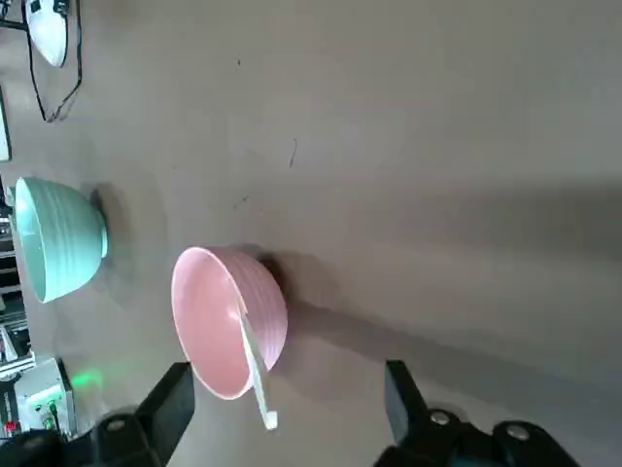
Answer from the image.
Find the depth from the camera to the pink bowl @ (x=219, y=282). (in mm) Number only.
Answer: 335
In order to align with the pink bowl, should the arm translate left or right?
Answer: left
